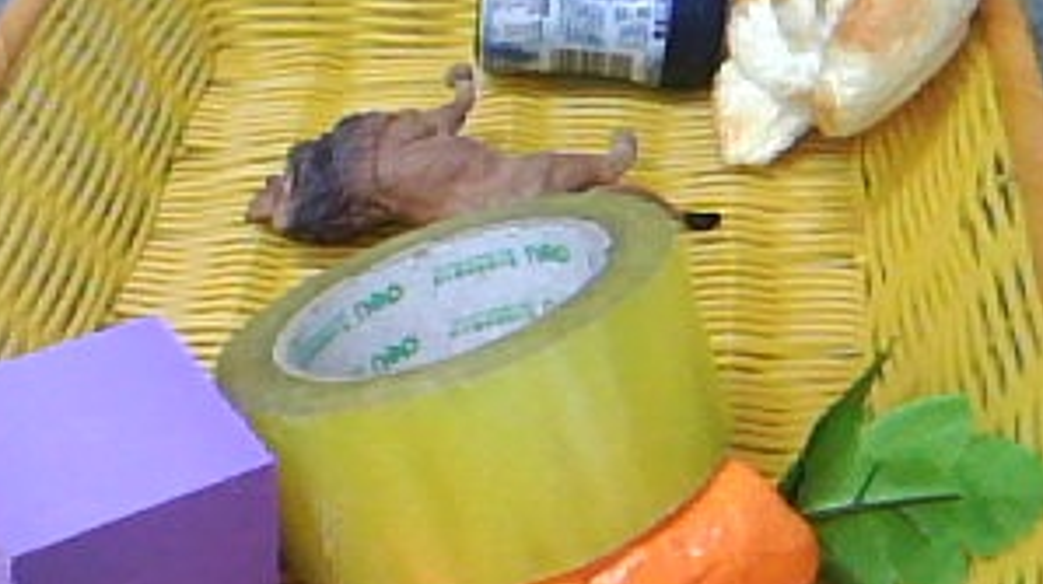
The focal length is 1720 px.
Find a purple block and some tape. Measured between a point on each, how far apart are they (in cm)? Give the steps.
Purple block: pixel (106, 494), depth ≈ 33.3 cm
Tape: pixel (488, 396), depth ≈ 34.1 cm
Difference across the image ≈ 7.7 cm
Depth difference = 34.1 − 33.3 = 0.8 cm
Distance = √(difference across the image² + depth difference²) = √(7.7² + 0.8²) = 7.7 cm
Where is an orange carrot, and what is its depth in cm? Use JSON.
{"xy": [729, 564], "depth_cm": 35.9}
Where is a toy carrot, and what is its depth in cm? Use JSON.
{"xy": [883, 508], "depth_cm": 38.1}
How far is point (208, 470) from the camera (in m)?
0.340
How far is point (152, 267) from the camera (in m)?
0.517
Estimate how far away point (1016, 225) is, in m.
0.408
